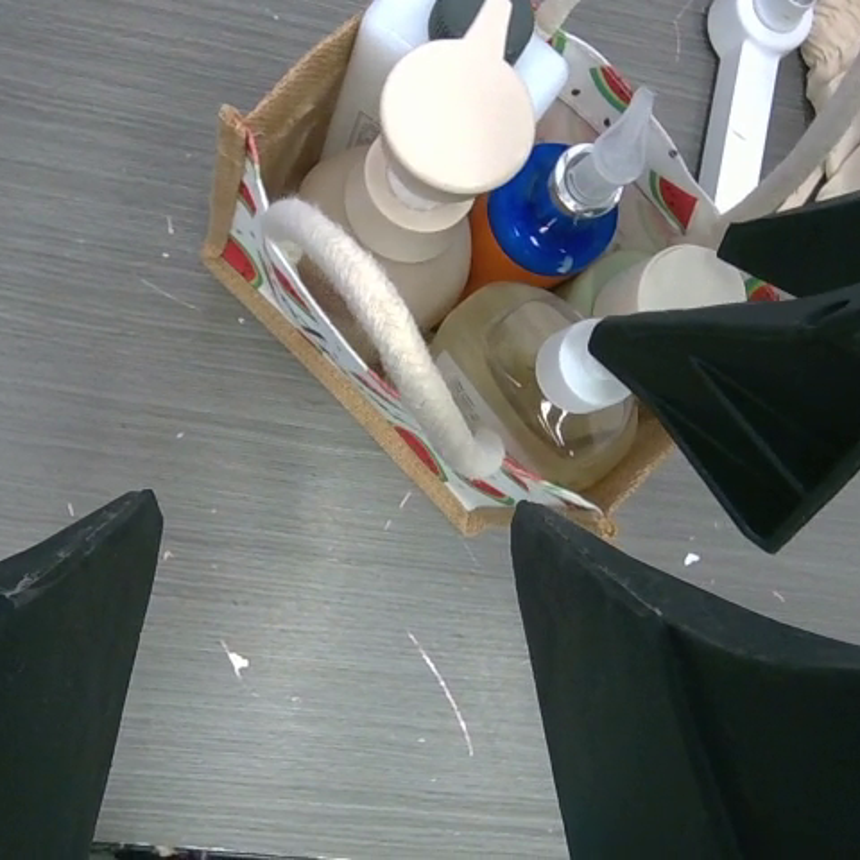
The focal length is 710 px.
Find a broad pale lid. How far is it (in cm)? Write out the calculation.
Pixel: (457, 115)
Opposite edges: (441, 40), (473, 197)
Size in pixels = √((473 - 441)² + (197 - 40)²) = 160 px
Physical size ≈ 4.8 cm
Distance from the camera = focal length · physical size / size in pixels = 710 · 4.8 / 160 = 21.3 cm
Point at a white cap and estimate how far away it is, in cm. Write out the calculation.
Pixel: (577, 384)
Opposite edges: (559, 331), (594, 410)
Size in pixels = √((594 - 559)² + (410 - 331)²) = 86 px
Physical size ≈ 2.9 cm
Distance from the camera = focal length · physical size / size in pixels = 710 · 2.9 / 86 = 23.9 cm
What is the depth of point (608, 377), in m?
0.227
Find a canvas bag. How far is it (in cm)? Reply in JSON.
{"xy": [663, 214], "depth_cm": 30.5}
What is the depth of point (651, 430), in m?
0.282
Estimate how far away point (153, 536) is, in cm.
14.6
